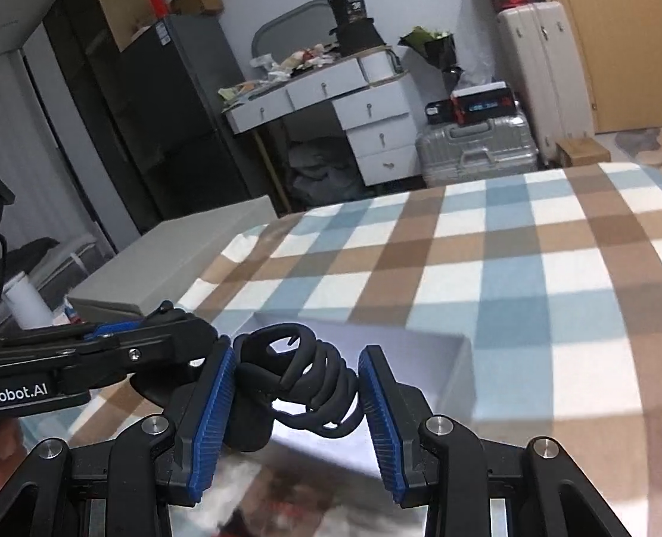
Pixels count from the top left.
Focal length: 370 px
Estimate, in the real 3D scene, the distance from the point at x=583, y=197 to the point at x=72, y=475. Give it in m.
0.509 m
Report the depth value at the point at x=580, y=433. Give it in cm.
16.7 cm
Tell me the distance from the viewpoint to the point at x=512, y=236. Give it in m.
0.373 m
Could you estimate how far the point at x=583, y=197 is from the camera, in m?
0.375 m
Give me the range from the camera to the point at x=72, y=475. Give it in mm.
56 mm
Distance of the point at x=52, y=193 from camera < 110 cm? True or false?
False
